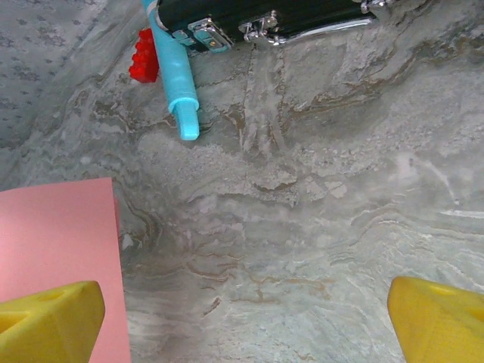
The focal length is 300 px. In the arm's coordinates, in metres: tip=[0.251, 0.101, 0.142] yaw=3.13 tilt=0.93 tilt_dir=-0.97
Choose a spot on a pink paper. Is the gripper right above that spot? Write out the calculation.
Pink paper: pixel (59, 230)
Spot straight below the gripper: (366, 277)
Error right in the image ≈ -0.179 m
Error up in the image ≈ 0.036 m
Image right, in the arm's axes = (cos(yaw), sin(yaw)) = (cos(3.13), sin(3.13)) = (-1.000, 0.012)
Image up, in the arm's axes = (-sin(yaw), cos(yaw)) = (-0.012, -1.000)
Move = error right × image right + error up × image up = -0.179 × (-1.000, 0.012) + 0.036 × (-0.012, -1.000) = (0.179, -0.038) m
Target = tip + move = (0.251, 0.101) + (0.179, -0.038) = (0.430, 0.063) m
Length of the move = √(0.179² + (-0.038)²) = 0.183 m
Lined up (within 0.02 m)? 0.183 ≥ 0.02, so no
